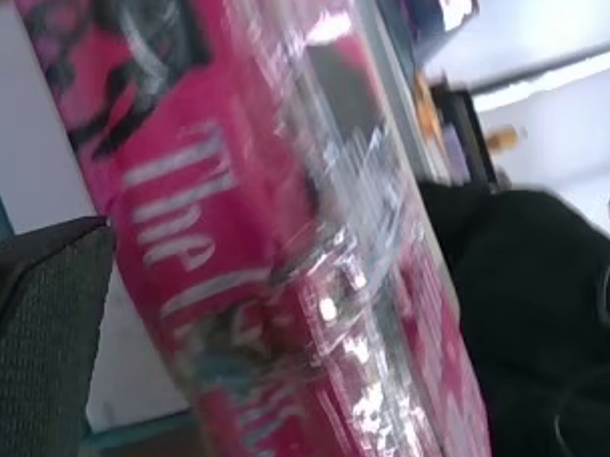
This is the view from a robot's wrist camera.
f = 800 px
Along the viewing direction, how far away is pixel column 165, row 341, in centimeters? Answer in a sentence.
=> The distance between the lens and pixel column 165, row 341 is 12.5 centimeters.
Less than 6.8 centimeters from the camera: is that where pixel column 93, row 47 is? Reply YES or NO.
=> NO
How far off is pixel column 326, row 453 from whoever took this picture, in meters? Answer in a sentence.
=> Pixel column 326, row 453 is at a depth of 0.130 meters.
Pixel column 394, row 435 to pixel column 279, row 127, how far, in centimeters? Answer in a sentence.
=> Between pixel column 394, row 435 and pixel column 279, row 127, the distance is 6.0 centimeters.
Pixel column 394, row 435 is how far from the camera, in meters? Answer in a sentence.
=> The range from the camera to pixel column 394, row 435 is 0.142 meters.
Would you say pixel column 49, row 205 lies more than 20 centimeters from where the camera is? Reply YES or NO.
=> NO
